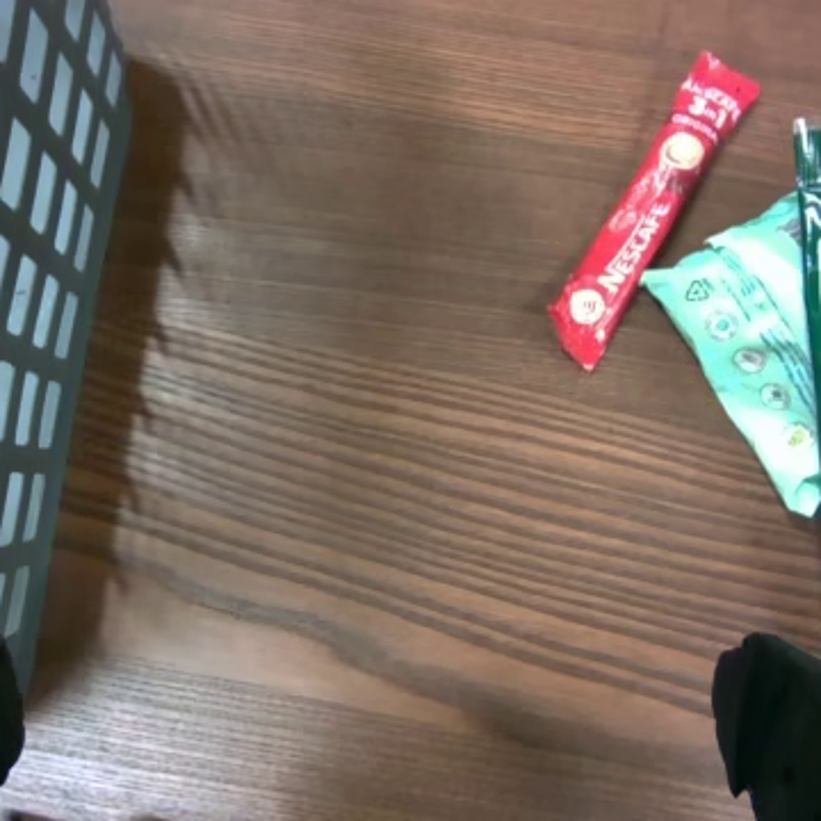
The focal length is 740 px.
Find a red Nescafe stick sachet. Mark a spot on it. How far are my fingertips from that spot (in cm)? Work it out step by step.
Where the fingertips would meet: at (370, 673), depth ≈ 9.5 cm
Red Nescafe stick sachet: at (719, 94), depth ≈ 33.4 cm
Ahead = object depth - fingertip depth = 33.4 - 9.5 = 23.9 cm
Right of the fingertips ≈ 15.6 cm
Down from the fingertips ≈ -17.8 cm
Straight-line distance = √(ahead² + right² + down²) = √(23.9² + 15.6² + (-17.8)²) = 33.6 cm
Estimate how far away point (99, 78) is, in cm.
29.1
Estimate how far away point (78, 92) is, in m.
0.272
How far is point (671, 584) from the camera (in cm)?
32.0
